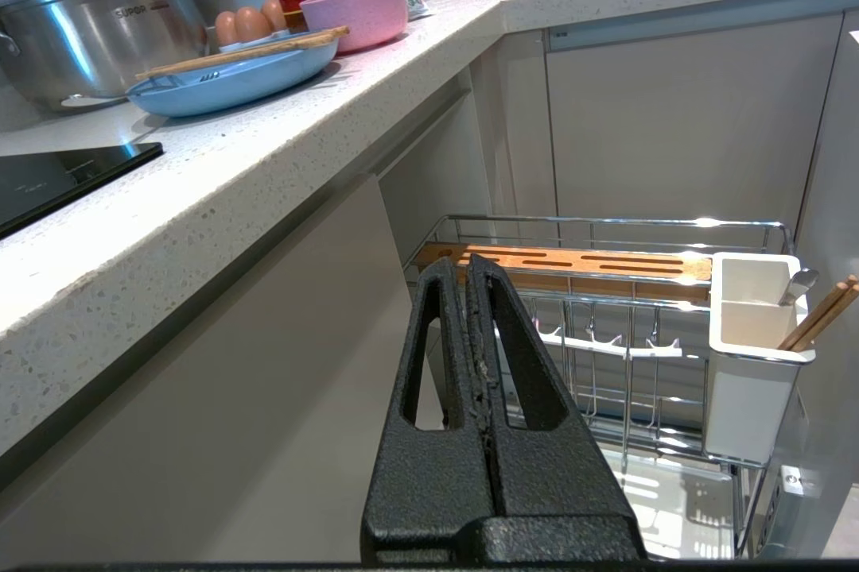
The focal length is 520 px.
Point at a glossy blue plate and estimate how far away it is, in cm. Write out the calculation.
Pixel: (214, 88)
Edge pixels: (135, 104), (327, 64)
Apparent span = √((327 − 135)² + (104 − 64)²) = 196 px
Real span ≈ 16.2 cm
Distance = focal length × real span / apparent span = 520 × 16.2 / 196 = 43.0 cm
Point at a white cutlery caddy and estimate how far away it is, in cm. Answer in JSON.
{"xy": [755, 370], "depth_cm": 46.5}
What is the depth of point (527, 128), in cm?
74.1
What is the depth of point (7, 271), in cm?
23.4
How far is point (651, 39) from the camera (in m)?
0.619
